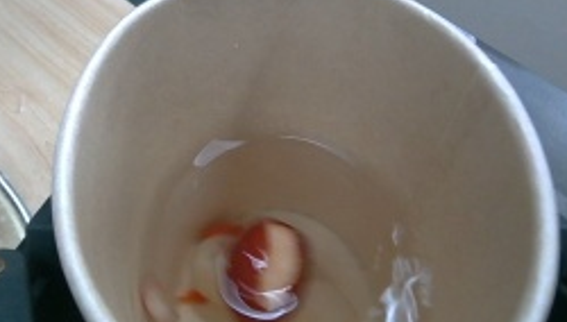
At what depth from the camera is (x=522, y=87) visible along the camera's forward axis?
1.97 metres

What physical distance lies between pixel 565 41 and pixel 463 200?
54.86 inches

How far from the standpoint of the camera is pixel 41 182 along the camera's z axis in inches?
13.35

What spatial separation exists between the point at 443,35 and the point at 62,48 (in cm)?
41.9

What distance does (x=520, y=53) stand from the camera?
135.6 cm

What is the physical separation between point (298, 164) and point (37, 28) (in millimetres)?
401

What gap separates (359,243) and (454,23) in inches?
55.38

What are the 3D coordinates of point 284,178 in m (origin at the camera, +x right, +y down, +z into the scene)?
(0.000, 0.005, 0.145)

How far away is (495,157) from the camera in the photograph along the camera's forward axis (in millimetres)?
89

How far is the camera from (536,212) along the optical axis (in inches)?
3.07

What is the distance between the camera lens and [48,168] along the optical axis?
34.8 cm

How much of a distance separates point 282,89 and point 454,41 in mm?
45

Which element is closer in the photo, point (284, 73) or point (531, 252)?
point (531, 252)

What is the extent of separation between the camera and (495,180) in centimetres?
8.8

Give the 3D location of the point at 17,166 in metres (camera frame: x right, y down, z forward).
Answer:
(-0.194, 0.004, 0.340)

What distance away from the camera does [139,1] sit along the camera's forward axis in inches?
61.13

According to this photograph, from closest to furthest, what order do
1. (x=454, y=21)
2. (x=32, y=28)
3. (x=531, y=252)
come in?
(x=531, y=252)
(x=32, y=28)
(x=454, y=21)

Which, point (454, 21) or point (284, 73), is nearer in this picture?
point (284, 73)

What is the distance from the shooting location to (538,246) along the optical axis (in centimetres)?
7.5

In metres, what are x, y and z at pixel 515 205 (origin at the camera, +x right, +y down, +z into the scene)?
(0.037, 0.007, 0.083)

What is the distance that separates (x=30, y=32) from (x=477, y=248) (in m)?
0.46

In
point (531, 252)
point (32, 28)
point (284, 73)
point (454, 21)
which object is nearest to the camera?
point (531, 252)
